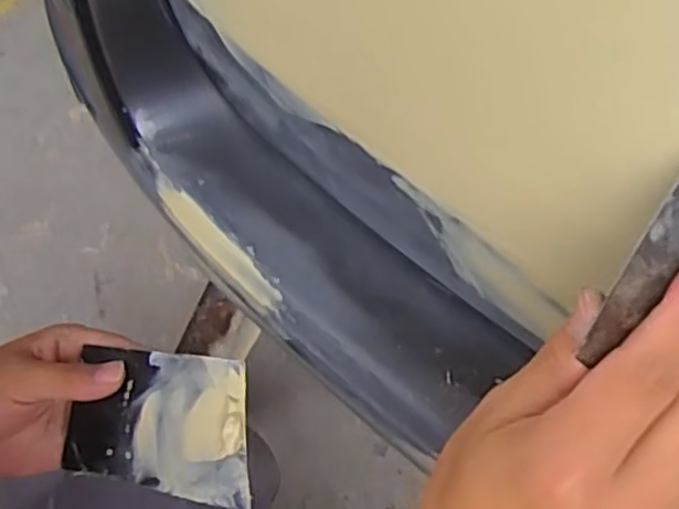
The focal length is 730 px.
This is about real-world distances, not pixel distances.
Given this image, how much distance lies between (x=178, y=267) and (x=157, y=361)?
0.682 m

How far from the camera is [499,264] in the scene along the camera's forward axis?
0.337m

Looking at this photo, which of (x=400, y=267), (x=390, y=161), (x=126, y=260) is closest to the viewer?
(x=390, y=161)

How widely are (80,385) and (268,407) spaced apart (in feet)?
2.014

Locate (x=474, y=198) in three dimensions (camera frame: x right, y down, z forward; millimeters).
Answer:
(57, -24, 323)

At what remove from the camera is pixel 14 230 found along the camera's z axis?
105.1 cm

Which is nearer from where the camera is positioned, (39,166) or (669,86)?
(669,86)

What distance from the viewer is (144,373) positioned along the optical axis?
376 millimetres

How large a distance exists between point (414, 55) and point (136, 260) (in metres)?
0.804

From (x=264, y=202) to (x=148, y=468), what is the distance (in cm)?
17.0

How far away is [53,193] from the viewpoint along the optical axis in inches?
42.42

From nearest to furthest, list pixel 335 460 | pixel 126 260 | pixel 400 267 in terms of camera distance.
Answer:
1. pixel 400 267
2. pixel 335 460
3. pixel 126 260

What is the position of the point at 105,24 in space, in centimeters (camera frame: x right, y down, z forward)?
(-13.3, -13.1, 40.1)

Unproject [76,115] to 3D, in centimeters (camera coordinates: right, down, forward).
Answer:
(-43.2, -23.0, 115.5)

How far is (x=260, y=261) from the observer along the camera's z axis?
16.89 inches

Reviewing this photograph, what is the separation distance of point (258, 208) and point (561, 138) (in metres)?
0.209

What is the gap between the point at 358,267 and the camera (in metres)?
0.427

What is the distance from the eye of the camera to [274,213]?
1.455ft

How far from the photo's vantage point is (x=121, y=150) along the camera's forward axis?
45.5cm

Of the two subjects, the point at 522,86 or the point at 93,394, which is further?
the point at 93,394

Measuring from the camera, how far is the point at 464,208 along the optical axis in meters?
0.328

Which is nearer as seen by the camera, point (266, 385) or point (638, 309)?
point (638, 309)

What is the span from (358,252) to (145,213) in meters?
0.711
